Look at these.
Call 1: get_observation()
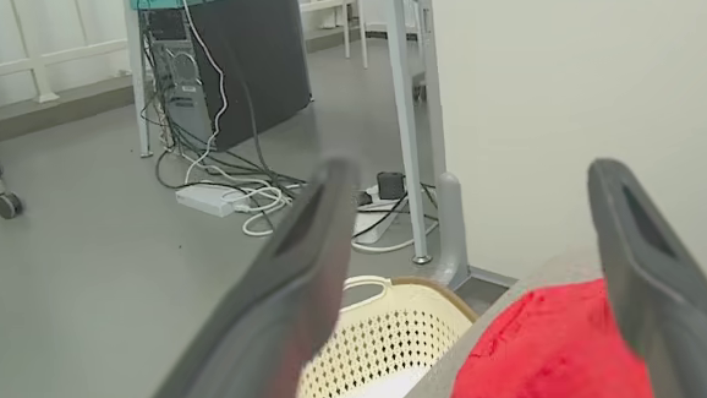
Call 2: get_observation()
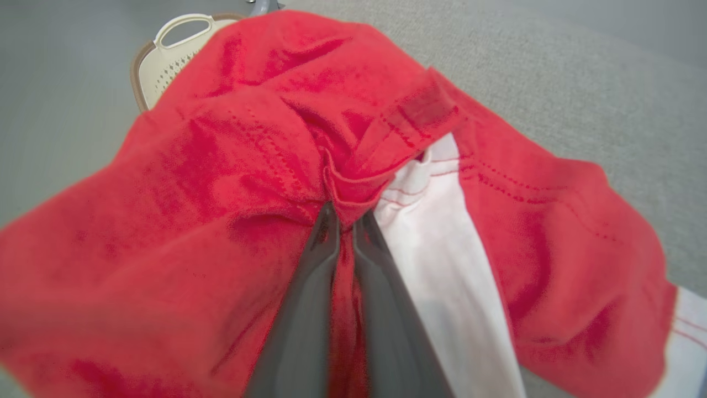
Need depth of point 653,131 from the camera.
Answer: 0.4 ft
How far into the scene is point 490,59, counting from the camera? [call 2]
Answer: 0.5 ft
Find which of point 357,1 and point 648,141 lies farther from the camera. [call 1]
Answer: point 357,1
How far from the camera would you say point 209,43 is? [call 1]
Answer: 6.1 ft
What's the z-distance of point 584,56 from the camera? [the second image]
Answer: 0.5 ft
